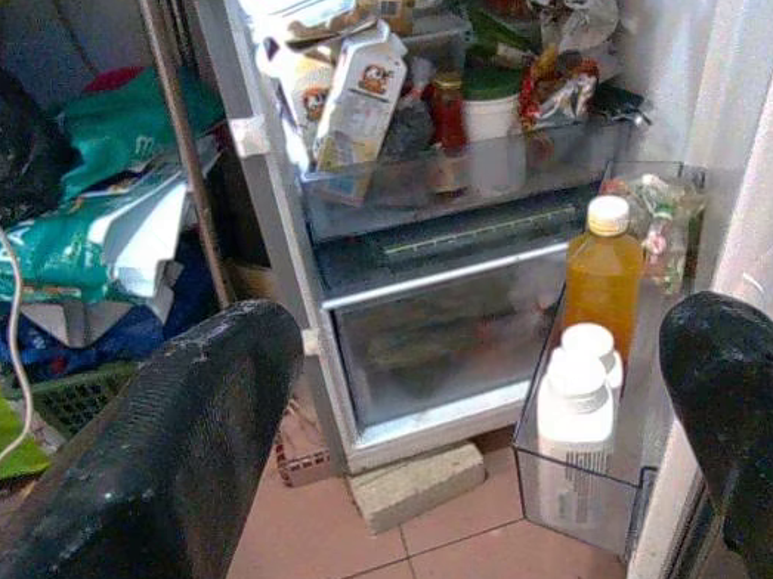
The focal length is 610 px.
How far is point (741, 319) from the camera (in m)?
0.089
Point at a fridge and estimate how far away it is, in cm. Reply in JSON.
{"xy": [742, 43], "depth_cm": 59.4}
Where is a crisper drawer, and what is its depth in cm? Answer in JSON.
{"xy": [441, 353], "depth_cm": 83.8}
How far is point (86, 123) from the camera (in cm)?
76.9
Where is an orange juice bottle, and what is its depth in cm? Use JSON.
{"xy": [605, 257], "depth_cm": 46.8}
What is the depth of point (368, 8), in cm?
70.1
